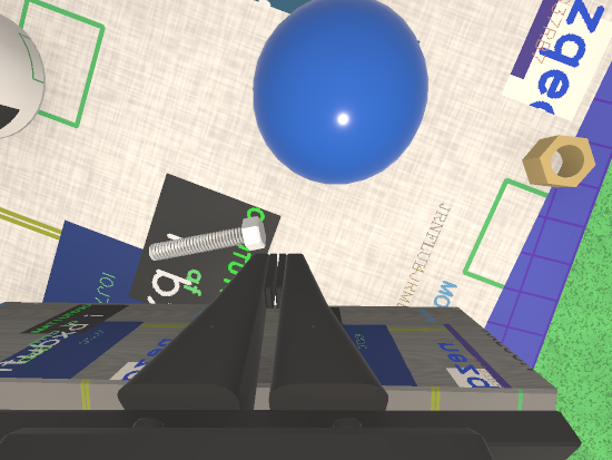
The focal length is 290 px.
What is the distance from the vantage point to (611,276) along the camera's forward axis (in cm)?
75.3

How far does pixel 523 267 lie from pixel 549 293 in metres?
0.017

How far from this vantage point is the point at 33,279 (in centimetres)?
13.9

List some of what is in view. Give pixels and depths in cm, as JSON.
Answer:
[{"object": "ball", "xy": [339, 89], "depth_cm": 6.9}, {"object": "nut", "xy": [571, 162], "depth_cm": 11.9}, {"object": "bolt", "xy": [213, 241], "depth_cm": 12.3}]

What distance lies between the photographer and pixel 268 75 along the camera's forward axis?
77mm

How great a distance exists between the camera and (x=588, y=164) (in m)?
0.113

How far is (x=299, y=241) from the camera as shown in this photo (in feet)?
0.433

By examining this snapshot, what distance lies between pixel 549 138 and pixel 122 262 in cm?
19.5

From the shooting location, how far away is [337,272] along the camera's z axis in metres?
0.134

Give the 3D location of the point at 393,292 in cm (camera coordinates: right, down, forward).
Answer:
(4.1, 2.9, 13.4)

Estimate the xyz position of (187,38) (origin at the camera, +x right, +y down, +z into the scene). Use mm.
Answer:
(-51, -83, 121)

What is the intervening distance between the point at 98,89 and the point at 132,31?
0.029 m

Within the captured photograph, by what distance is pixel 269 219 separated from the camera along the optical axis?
0.431 ft

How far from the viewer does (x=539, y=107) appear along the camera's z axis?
12.0cm

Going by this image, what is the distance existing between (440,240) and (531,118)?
0.064m
